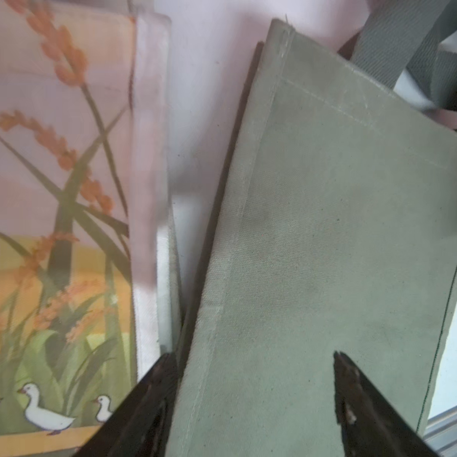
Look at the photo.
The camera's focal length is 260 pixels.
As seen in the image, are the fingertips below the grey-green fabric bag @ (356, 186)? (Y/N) Y.
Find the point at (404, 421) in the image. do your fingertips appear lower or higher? Higher.
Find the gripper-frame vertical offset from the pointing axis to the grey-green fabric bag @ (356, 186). 3.4 cm up.
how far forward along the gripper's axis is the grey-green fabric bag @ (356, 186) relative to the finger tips Roughly 9.6 cm.
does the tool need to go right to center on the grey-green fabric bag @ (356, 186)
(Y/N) Y.
